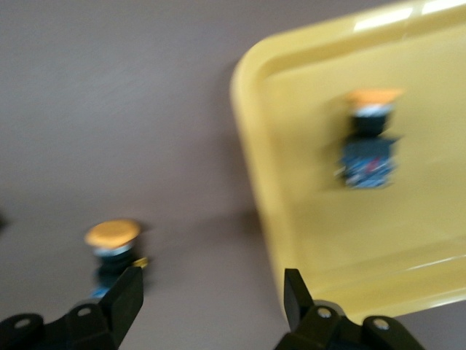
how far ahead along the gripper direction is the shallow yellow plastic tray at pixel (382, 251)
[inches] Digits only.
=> 4.3
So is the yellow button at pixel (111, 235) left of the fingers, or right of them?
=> left
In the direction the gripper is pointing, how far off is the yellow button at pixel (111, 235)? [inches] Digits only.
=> 2.9
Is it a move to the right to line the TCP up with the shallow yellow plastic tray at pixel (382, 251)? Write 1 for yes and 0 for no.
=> 1
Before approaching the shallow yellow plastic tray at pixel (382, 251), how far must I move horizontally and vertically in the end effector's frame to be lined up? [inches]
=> right by 6.2; down by 1.1
